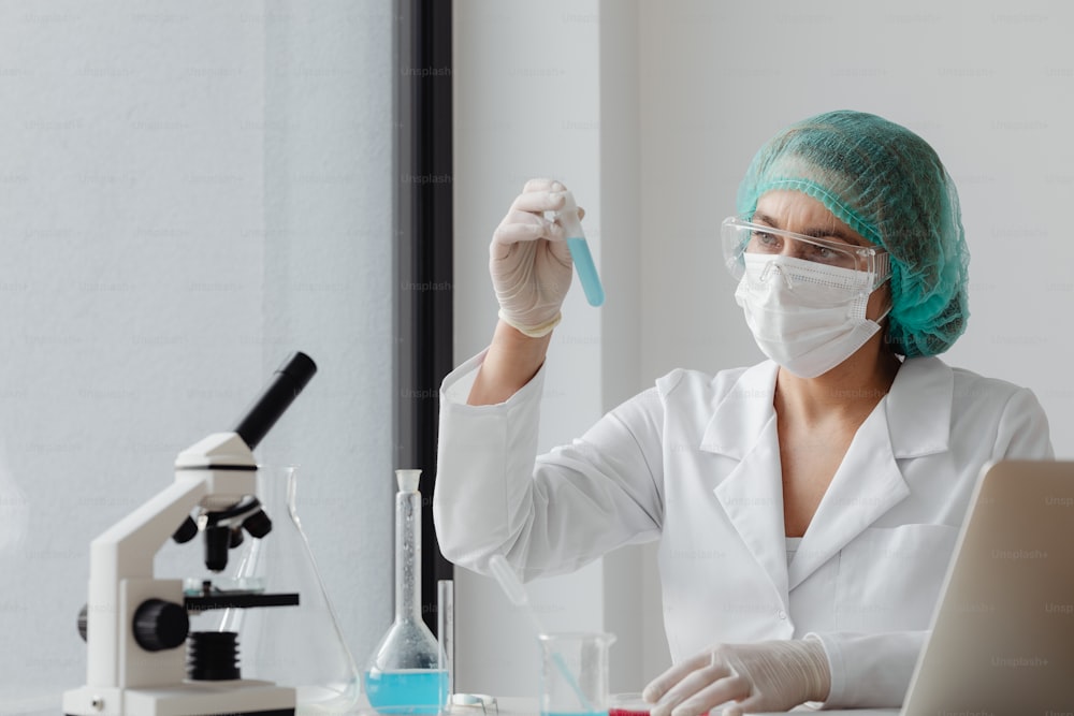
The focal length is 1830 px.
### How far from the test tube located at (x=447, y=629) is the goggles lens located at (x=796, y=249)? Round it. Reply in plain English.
Looks like 0.5 m.

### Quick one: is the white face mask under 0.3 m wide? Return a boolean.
True

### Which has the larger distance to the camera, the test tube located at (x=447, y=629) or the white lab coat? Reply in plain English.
That's the white lab coat.

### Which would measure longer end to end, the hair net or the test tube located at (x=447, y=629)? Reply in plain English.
The hair net.

